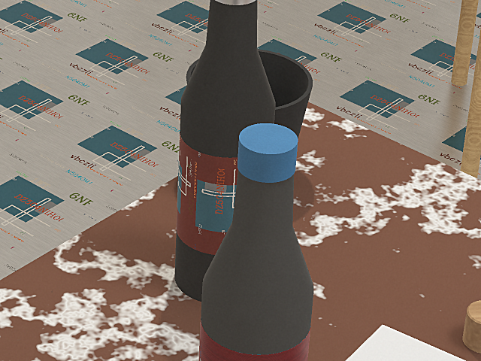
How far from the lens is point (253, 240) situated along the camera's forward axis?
877mm

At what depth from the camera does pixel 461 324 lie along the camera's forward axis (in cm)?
111.9

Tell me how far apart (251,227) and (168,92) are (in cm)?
204.8

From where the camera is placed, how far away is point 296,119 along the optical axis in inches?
47.18

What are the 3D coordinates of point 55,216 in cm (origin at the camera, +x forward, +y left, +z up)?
(257.8, 28.2, -5.4)

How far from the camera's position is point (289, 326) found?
35.24 inches

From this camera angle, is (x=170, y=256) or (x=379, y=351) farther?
(x=170, y=256)

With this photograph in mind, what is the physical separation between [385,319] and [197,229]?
0.457ft

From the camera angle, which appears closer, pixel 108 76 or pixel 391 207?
pixel 391 207

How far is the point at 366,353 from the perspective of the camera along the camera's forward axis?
969mm

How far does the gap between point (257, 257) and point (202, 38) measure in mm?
2220

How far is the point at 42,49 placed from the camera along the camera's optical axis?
3014mm

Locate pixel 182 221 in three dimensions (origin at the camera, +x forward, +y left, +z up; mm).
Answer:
(1106, 38, -27)

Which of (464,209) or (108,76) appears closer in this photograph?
(464,209)

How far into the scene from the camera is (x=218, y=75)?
104.3 cm

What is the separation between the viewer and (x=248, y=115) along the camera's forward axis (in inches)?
41.35

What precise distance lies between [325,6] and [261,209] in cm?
237.4
